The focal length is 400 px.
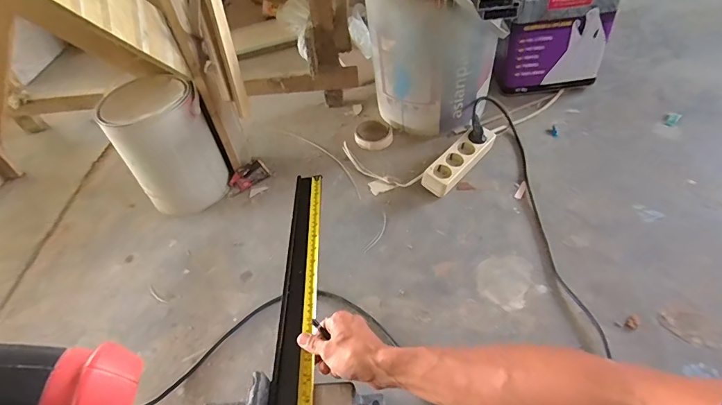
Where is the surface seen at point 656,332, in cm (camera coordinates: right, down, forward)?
(43.3, 19.1, 59.4)

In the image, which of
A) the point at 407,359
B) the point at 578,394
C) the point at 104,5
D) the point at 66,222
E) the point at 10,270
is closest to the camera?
the point at 578,394

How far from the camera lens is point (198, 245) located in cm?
78.2

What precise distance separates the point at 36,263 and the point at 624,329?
3.385ft

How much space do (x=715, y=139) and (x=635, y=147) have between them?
17.8 centimetres

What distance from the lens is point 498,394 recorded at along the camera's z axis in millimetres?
385

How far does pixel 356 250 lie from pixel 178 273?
1.080ft

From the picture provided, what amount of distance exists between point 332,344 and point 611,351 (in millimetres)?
411

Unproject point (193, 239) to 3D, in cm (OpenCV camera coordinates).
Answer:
(-32.9, 7.3, 79.3)

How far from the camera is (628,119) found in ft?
3.092

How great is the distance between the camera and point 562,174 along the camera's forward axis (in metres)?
0.843

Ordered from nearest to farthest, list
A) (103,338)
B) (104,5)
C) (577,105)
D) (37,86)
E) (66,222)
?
(104,5) → (103,338) → (66,222) → (577,105) → (37,86)

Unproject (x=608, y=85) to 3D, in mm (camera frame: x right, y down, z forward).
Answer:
(626, -296, 1023)

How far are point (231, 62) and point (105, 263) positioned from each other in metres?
0.450

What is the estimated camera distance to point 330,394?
0.507 metres

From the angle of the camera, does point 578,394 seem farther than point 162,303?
No

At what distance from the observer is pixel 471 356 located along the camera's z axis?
41.5 cm

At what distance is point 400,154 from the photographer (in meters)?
0.913

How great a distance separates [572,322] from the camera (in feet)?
2.027

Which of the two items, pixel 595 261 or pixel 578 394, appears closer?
pixel 578 394

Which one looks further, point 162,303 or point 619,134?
point 619,134

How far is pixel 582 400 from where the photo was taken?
345 millimetres

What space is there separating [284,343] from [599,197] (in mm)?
658
